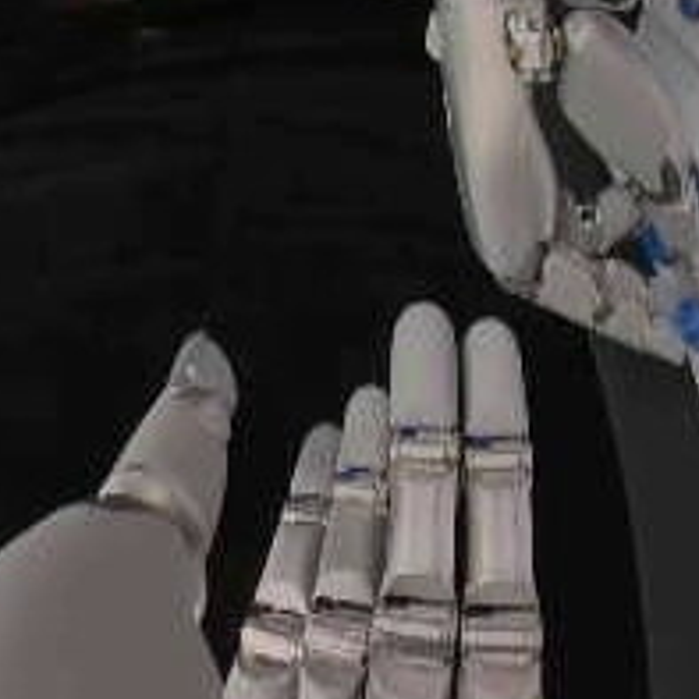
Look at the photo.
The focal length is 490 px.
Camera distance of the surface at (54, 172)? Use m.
0.885 meters

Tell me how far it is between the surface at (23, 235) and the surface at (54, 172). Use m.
0.145 meters

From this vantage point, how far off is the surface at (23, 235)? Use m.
0.808 meters

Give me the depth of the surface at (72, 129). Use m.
0.945 meters

